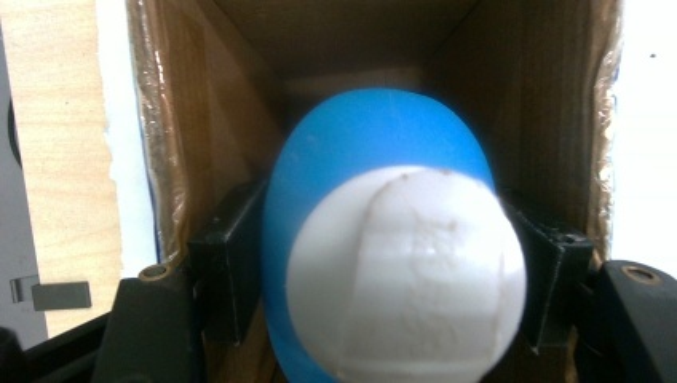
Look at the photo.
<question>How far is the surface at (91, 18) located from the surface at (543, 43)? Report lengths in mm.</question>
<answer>296 mm</answer>
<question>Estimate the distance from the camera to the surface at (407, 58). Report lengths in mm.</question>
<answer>201 mm</answer>
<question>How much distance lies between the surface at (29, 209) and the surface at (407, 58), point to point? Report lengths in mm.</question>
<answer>300 mm</answer>
